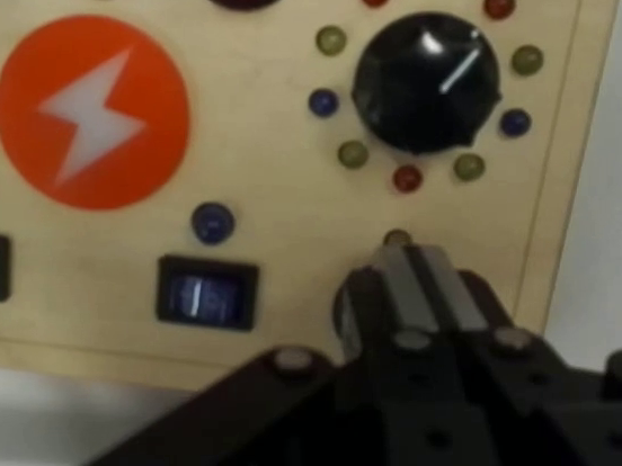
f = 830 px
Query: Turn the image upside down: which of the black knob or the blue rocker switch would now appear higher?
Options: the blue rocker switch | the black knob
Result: the blue rocker switch
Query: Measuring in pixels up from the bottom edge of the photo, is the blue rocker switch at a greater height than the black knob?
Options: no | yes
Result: no
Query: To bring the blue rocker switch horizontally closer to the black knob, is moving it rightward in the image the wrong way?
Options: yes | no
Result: no
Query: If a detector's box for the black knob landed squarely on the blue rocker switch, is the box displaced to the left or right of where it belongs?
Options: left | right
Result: left
